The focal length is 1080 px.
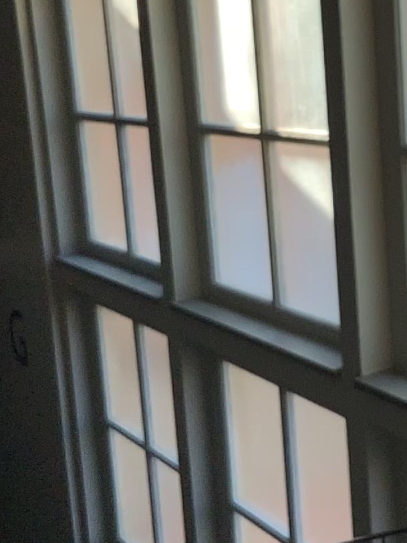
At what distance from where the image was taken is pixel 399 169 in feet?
13.4

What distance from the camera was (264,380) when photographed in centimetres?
488

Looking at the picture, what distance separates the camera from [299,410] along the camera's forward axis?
472cm

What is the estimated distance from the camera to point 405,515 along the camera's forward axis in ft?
14.5

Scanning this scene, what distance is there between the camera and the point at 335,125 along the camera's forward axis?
4.08 metres
